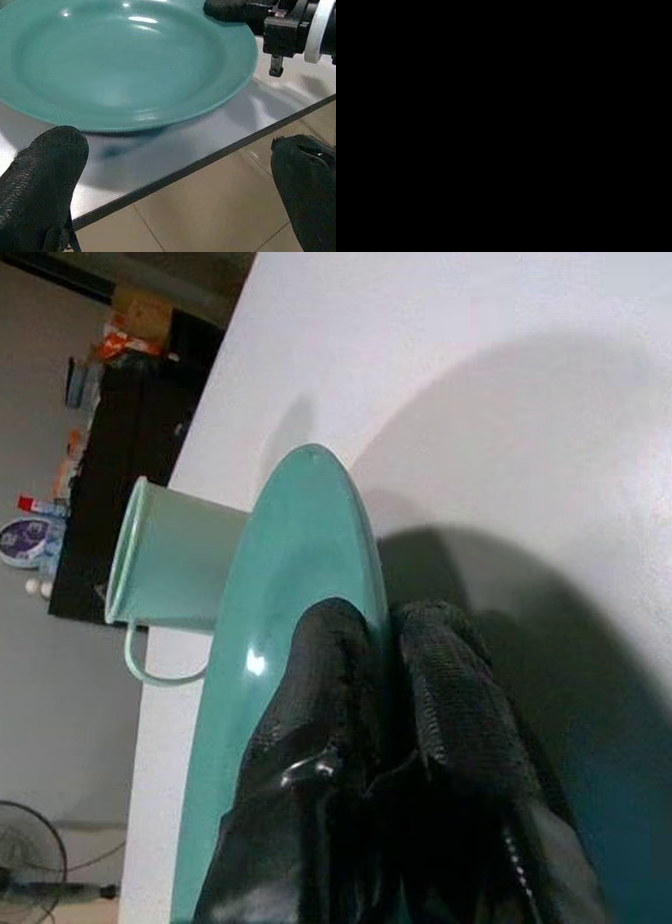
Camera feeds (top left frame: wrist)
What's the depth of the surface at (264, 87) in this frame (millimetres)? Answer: 302 millimetres
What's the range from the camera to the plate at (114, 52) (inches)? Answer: 10.5 inches
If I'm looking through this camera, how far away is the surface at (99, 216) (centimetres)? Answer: 18.8 centimetres
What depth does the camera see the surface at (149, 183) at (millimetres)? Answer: 201 millimetres
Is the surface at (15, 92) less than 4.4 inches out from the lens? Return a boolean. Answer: false
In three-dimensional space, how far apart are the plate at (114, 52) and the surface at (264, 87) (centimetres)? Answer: 15.1 centimetres
